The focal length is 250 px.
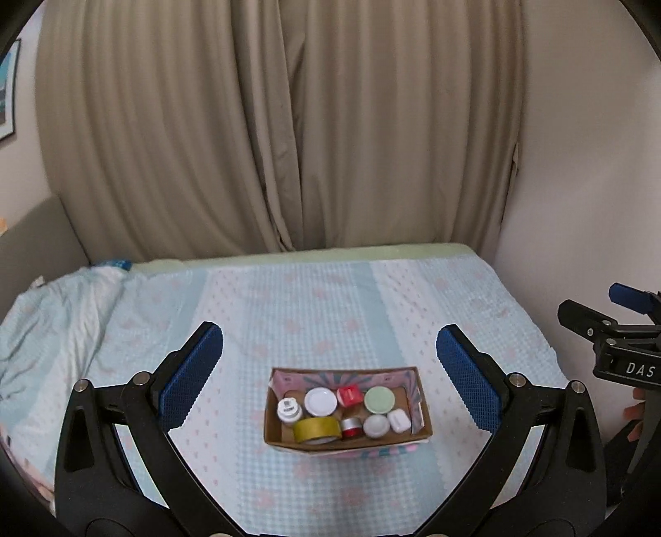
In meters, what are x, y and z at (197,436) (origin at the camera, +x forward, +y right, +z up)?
(0.414, -0.300, -0.402)

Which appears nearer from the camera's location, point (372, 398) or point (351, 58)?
point (372, 398)

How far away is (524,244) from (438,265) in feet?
1.31

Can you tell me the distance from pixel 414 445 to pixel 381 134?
0.88 m

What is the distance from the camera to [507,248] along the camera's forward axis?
3.024 ft

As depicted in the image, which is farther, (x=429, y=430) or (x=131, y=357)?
(x=131, y=357)

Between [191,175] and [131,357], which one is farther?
[191,175]

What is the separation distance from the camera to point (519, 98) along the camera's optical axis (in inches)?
25.79

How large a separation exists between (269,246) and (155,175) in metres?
0.49

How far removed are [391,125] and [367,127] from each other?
3.46 inches

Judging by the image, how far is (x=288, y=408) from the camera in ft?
1.40

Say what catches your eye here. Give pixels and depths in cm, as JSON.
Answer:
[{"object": "white lid", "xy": [321, 401], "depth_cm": 47.3}, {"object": "white bottle", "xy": [288, 409], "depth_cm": 42.5}, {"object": "red jar", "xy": [351, 427], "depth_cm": 42.7}, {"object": "red box", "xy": [348, 394], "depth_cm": 46.8}, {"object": "yellow tape roll", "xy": [317, 427], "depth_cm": 39.1}, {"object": "green lid", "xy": [380, 400], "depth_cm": 48.0}]

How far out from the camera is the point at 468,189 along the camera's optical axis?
2.962 feet

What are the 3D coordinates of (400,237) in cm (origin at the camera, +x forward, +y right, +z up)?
(96.5, 27.4, 8.3)

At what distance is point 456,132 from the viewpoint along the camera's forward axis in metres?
0.76

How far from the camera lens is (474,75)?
66.0 cm

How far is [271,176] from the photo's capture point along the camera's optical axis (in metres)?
0.76

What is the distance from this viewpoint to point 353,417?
1.486ft
